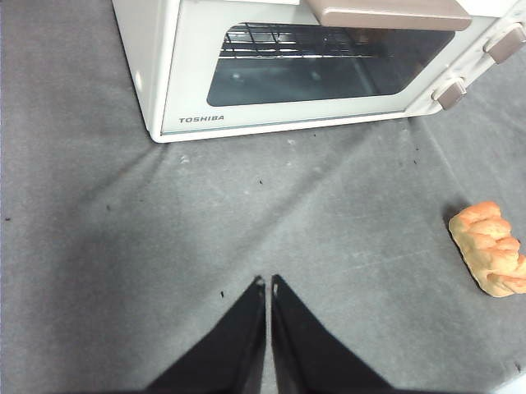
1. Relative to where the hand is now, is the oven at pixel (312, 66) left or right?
right
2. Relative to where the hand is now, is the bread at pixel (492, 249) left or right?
right
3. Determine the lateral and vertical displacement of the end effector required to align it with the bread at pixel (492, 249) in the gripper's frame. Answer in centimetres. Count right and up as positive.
23.8, -12.0
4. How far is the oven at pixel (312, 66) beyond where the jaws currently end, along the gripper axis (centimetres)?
36.7
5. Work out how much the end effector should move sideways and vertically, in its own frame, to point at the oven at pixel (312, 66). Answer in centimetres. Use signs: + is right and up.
5.3, 6.2
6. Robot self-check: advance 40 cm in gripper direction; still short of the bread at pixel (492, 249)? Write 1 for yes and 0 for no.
0
